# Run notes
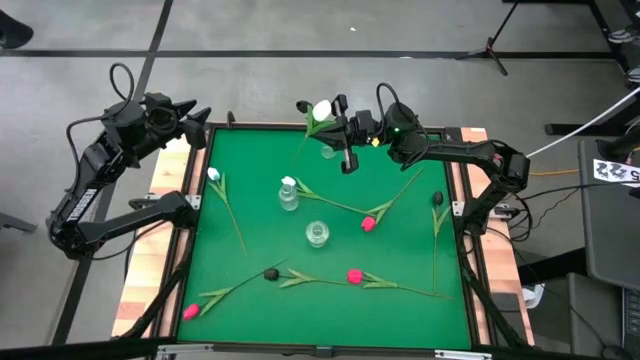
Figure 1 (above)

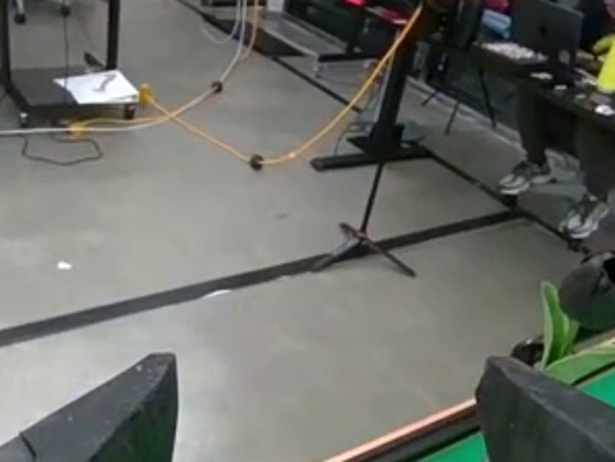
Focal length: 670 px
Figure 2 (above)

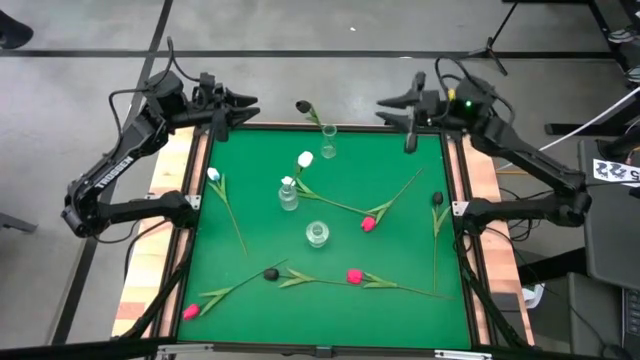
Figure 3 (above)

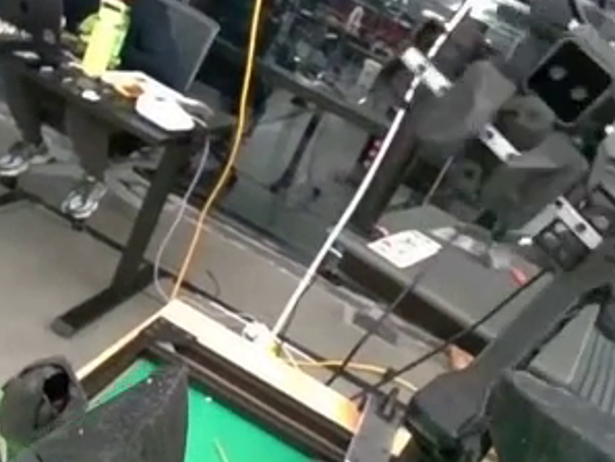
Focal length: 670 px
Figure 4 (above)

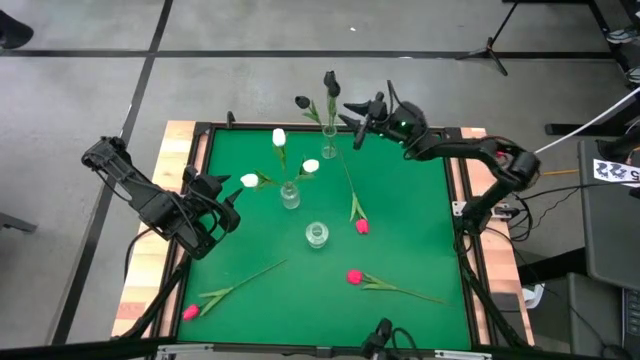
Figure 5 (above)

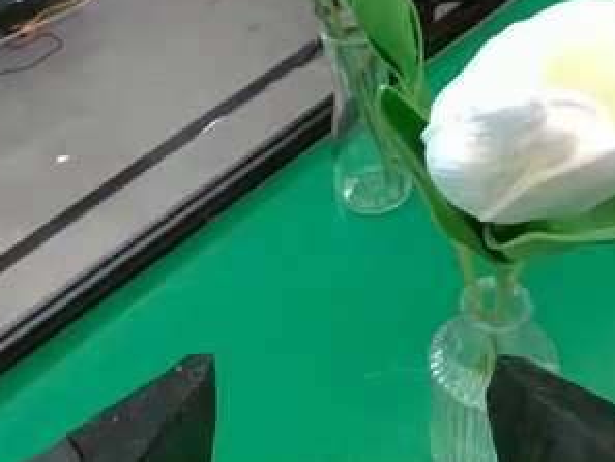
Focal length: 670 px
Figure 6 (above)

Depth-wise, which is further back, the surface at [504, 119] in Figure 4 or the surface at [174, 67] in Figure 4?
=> The surface at [174, 67] in Figure 4
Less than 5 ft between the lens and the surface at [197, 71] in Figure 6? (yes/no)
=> No
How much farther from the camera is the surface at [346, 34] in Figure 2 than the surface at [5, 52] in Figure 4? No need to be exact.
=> 10 ft
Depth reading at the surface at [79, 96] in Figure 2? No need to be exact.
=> Approximately 10 ft
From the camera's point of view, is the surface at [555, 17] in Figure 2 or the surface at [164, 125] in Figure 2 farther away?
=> The surface at [164, 125] in Figure 2
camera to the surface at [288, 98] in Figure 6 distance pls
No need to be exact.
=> Approximately 7 ft
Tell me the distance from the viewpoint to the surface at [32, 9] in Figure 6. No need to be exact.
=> Approximately 10 ft
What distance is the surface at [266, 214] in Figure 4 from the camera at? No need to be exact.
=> Approximately 13 ft
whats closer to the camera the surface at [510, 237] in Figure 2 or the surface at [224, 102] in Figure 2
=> The surface at [510, 237] in Figure 2
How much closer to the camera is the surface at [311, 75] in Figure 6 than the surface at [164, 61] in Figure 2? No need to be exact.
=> 6 ft
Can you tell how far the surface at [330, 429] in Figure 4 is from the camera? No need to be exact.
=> Approximately 3 ft
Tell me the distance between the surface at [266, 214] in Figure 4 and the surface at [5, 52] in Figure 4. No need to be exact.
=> Approximately 7 ft
